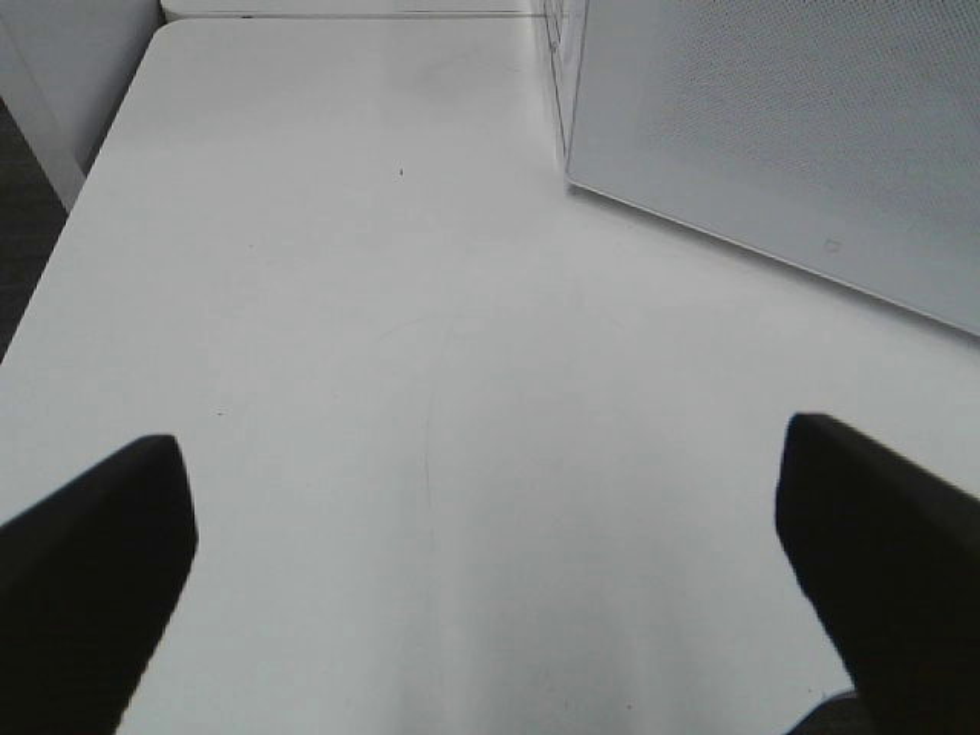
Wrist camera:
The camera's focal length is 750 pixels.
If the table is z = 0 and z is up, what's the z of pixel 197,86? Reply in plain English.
Relative to the table, the height of pixel 197,86 is 0.0 cm.

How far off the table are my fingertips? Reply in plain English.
The tool tip's height over the table is 24.4 cm.

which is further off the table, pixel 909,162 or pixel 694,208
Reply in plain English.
The one that's higher is pixel 909,162.

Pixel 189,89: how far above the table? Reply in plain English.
Relative to the table, the height of pixel 189,89 is 0.0 cm.

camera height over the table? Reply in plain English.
The lens's height over the table is 35.8 cm.

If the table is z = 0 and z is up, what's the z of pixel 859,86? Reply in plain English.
Measured up from the table, pixel 859,86 is at 14.5 cm.

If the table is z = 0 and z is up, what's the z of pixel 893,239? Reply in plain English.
Relative to the table, the height of pixel 893,239 is 6.1 cm.

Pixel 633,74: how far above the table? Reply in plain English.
Pixel 633,74 is 11.9 cm above the table.

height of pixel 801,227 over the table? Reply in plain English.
Relative to the table, the height of pixel 801,227 is 4.6 cm.

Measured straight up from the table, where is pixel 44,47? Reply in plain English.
Pixel 44,47 is 7.2 cm above the table.

